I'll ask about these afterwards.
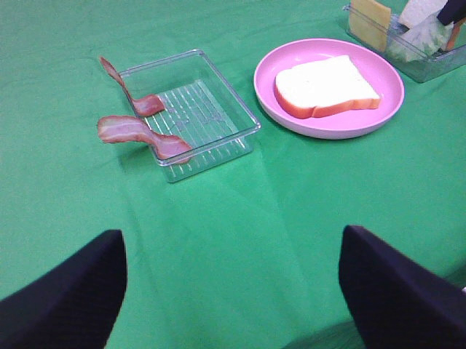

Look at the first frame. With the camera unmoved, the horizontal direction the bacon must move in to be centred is right.
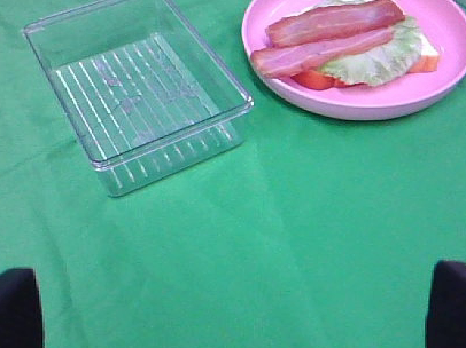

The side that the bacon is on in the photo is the right.
